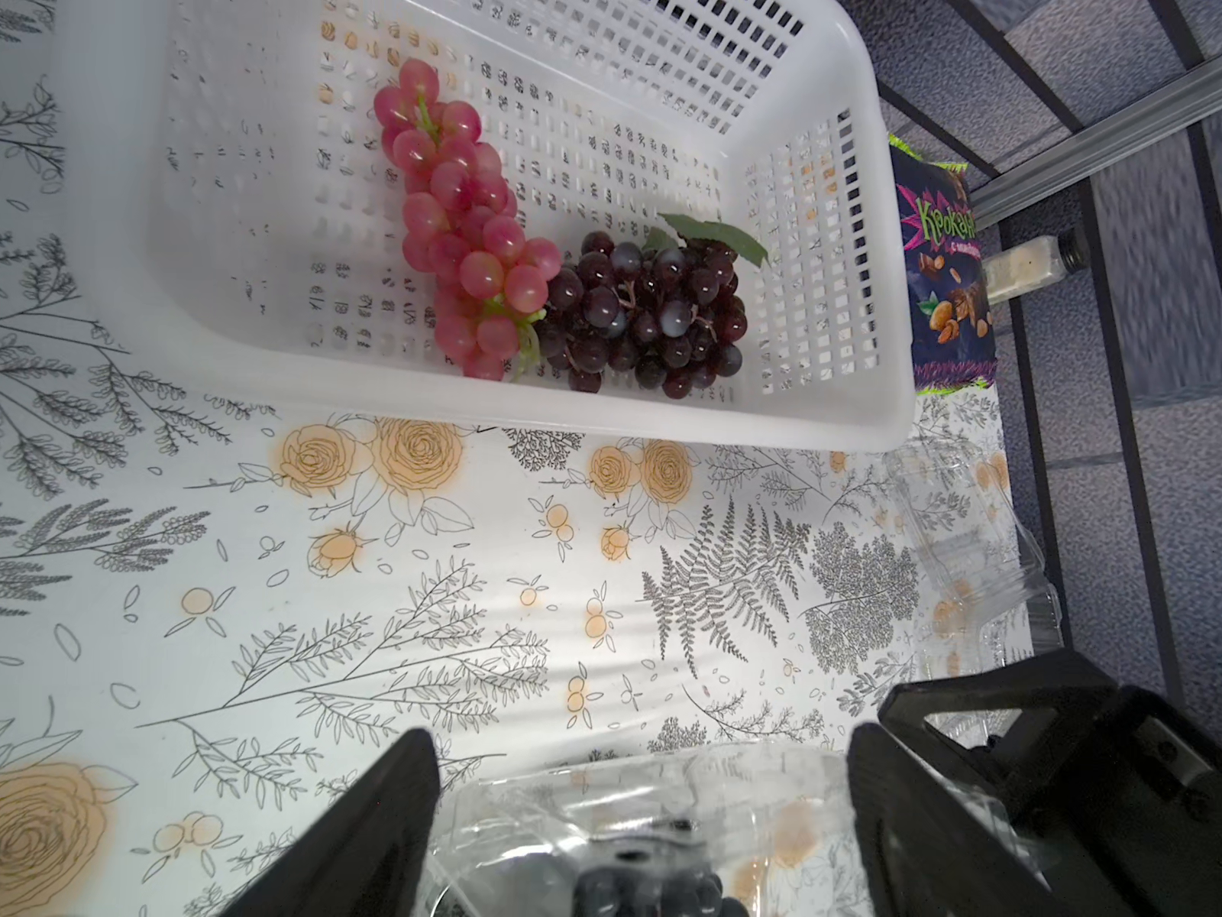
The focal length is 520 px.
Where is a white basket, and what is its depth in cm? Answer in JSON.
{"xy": [529, 413], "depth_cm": 16.8}
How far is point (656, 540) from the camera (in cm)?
31.5
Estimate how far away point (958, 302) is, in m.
0.482
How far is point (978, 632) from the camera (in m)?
0.506
